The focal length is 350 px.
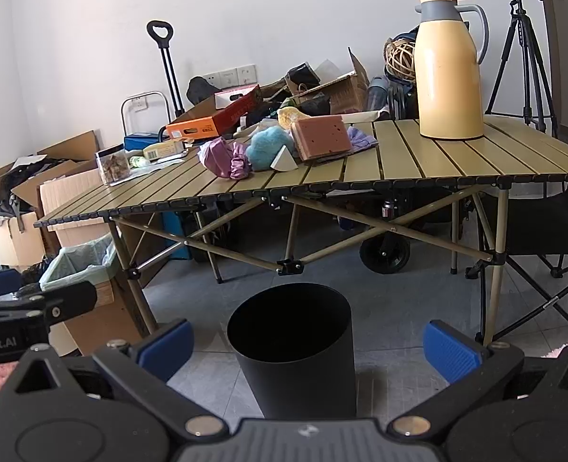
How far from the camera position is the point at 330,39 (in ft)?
4.46

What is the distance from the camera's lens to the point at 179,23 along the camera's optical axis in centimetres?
144.0

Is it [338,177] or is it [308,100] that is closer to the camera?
[338,177]

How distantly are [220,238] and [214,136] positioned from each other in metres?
0.35

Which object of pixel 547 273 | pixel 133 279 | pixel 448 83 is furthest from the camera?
pixel 547 273

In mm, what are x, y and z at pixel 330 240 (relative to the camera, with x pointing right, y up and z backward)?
(188, -40, -1407)

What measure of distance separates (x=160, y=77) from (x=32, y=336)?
174.1cm

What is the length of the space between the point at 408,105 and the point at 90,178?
1102mm

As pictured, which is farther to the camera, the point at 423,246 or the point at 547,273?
the point at 423,246

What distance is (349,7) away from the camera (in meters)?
1.28

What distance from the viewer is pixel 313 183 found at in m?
0.51

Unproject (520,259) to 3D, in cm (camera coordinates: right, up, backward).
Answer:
(80.9, -9.5, -101.4)

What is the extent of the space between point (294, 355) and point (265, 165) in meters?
0.41

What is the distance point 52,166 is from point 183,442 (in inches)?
82.60

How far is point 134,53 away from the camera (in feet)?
5.04

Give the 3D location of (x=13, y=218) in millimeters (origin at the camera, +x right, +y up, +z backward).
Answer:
(-1353, 69, -1376)

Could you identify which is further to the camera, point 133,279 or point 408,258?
point 408,258

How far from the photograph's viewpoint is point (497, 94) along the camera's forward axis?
4.137 feet

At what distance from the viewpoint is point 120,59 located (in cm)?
155.8

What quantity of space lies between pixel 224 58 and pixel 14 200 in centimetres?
125.1

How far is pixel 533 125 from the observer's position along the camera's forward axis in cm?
112.5

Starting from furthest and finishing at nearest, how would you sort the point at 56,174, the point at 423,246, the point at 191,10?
1. the point at 56,174
2. the point at 191,10
3. the point at 423,246

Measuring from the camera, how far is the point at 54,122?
177.0 cm
